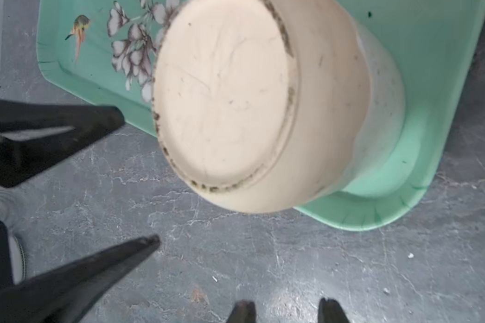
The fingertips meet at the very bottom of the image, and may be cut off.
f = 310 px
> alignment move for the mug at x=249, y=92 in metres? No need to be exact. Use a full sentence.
The planar move that aligns the end effector with the mug at x=249, y=92 is 0.01 metres to the left and 0.06 metres up.
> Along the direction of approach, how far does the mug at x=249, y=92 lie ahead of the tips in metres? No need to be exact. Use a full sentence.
In the pointing direction, the distance still to close between the jaws and the mug at x=249, y=92 is 0.03 metres.
